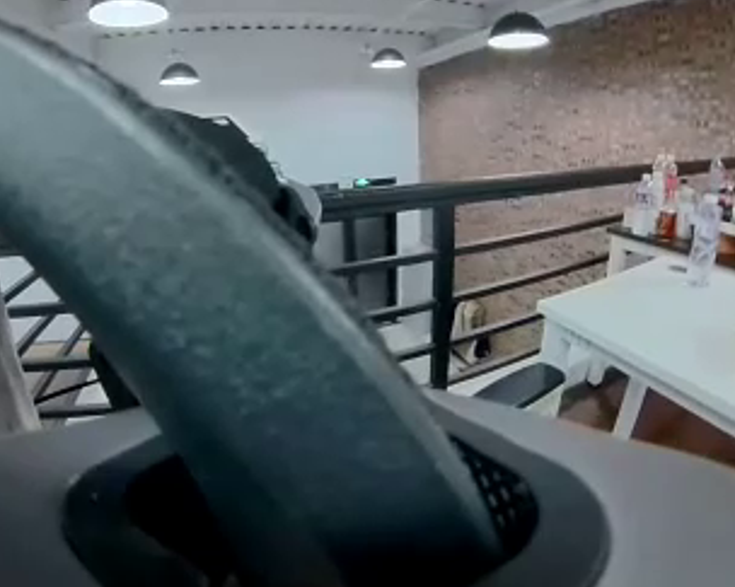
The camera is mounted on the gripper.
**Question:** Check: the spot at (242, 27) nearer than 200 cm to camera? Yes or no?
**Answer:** No

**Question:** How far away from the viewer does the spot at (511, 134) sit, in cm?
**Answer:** Roughly 448.8 cm

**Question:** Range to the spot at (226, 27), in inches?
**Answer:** Roughly 175.9 in

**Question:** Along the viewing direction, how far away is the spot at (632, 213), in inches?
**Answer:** Roughly 49.7 in

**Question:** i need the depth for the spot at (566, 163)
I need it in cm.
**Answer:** Roughly 380.0 cm

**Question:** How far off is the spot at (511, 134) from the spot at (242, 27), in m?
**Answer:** Roughly 4.451 m

